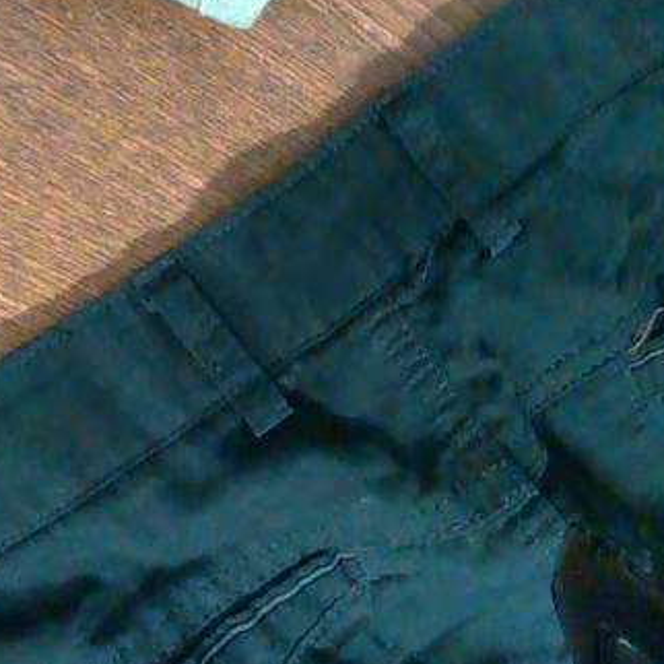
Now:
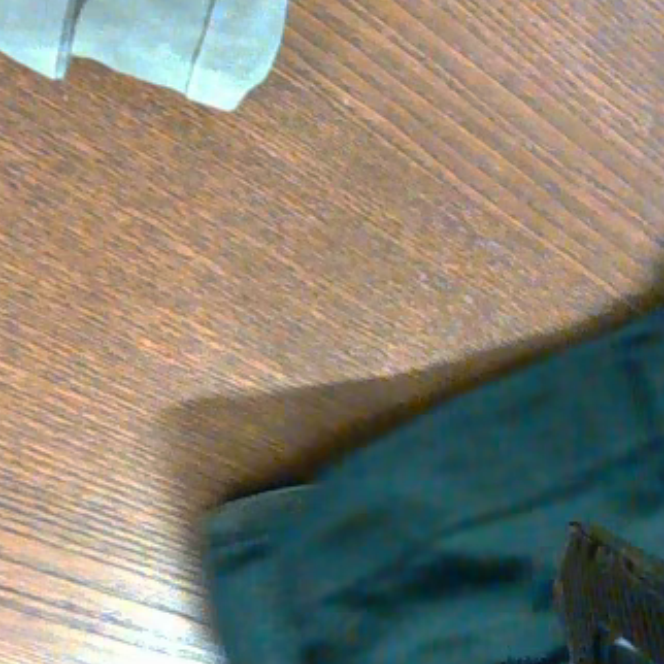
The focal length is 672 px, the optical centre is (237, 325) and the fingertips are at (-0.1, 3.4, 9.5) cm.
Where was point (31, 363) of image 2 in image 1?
[35, 299]
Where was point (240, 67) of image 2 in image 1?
out of view
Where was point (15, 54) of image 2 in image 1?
out of view
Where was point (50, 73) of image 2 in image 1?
out of view
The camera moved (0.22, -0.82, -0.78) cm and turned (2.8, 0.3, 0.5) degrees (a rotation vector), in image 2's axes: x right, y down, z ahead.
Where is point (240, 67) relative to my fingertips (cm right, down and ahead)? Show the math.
In image 1: out of view, so can't triangulate
Estimated depth: about 15.0 cm
Right of the camera = (x - centre x) * depth / focal length = (240 - 237) * 15.0 / 672 = 0.1 cm
Down from the camera = (y - centre y) * depth / focal length = (67 - 325) * 15.0 / 672 = -5.8 cm
Offset = (right, down, depth) - fingertips = (0.1, -5.8, 15.0) - (-0.1, 3.4, 9.5) = (0.2, -9.2, 5.5) cm
Between the fingers? no
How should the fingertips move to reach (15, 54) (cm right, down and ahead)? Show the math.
In image 1: out of view, so can't triangulate
Estimated depth: about 15.3 cm
Right of the camera = (x - centre x) * depth / focal length = (15 - 237) * 15.3 / 672 = -5.1 cm
Down from the camera = (y - centre y) * depth / focal length = (54 - 325) * 15.3 / 672 = -6.2 cm
Offset = (right, down, depth) - fingertips = (-5.1, -6.2, 15.3) - (-0.1, 3.4, 9.5) = (-5.0, -9.6, 5.8) cm
Between the fingers? no
